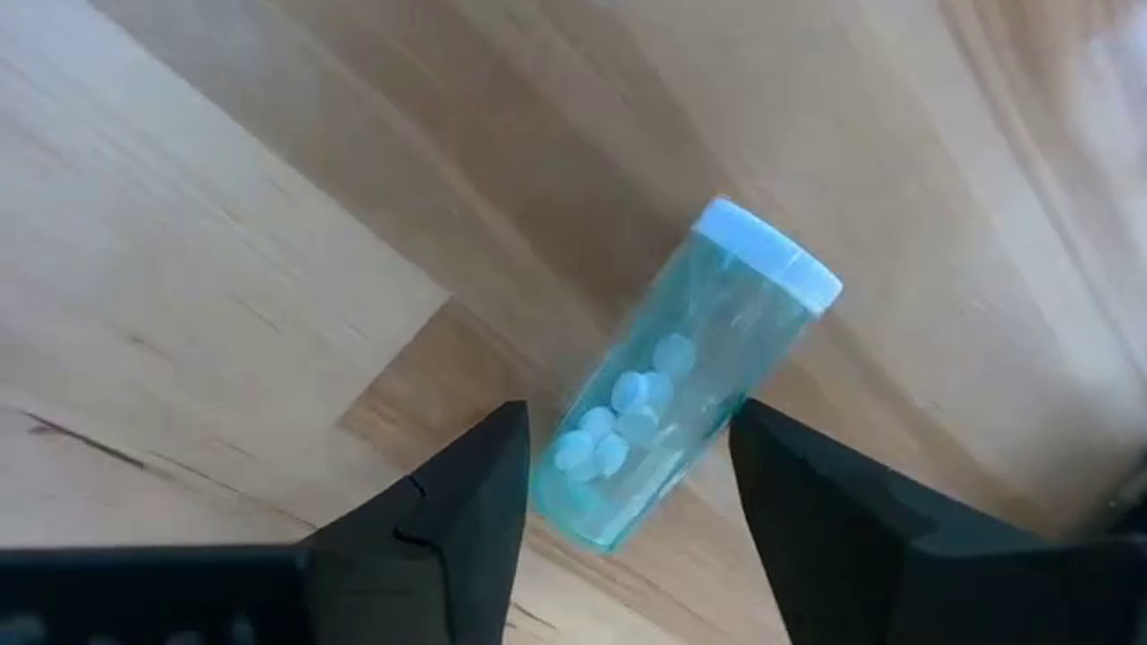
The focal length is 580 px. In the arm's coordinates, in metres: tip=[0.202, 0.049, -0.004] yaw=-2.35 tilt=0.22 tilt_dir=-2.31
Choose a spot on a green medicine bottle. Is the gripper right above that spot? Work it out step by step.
Green medicine bottle: pixel (690, 375)
Going straight down, the gripper lands at: (642, 422)
Error right in the image ≈ 0.005 m
Error up in the image ≈ 0.015 m
Image right, in the arm's axes = (cos(yaw), sin(yaw)) = (cos(-2.35), sin(-2.35)) = (-0.703, -0.711)
Image up, in the arm's axes = (-sin(yaw), cos(yaw)) = (0.711, -0.703)
Move = error right * image right + error up * image up = 0.005 * (-0.703, -0.711) + 0.015 * (0.711, -0.703) = (0.007, -0.014) m
New position = tip + move = (0.202, 0.049) + (0.007, -0.014) = (0.209, 0.035) m
Distance to move = sqrt(0.007^2 + (-0.014)^2) = 0.016 m
Lined up (within 0.02 m)? 0.016 < 0.02, so yes
